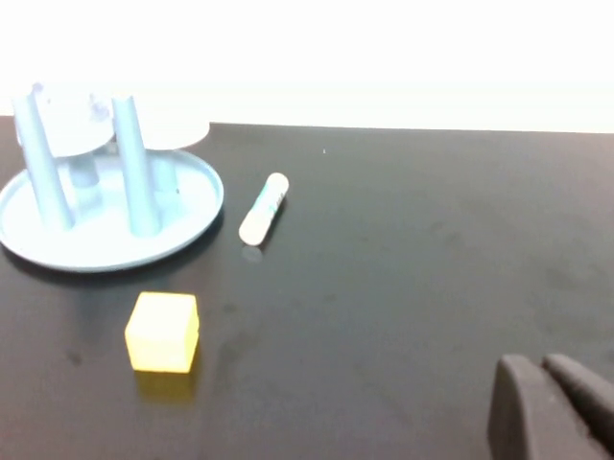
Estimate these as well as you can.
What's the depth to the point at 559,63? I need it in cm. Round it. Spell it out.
fifty-seven centimetres
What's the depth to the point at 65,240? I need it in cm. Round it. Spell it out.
forty-one centimetres
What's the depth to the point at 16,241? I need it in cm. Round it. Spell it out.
forty centimetres
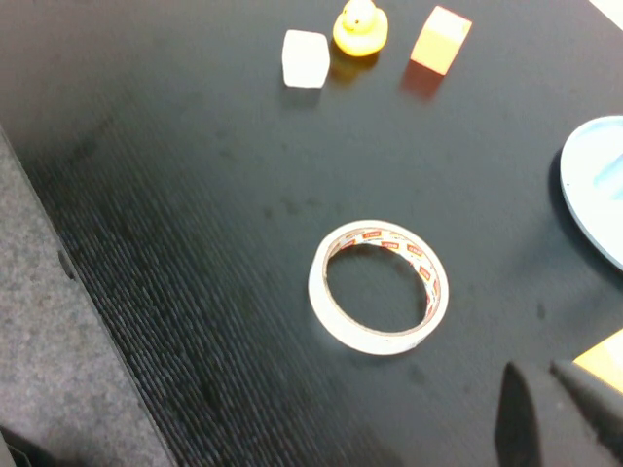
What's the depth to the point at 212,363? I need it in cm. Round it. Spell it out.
thirty-two centimetres
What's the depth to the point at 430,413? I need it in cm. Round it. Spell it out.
thirty-three centimetres
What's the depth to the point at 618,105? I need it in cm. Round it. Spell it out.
fifty centimetres
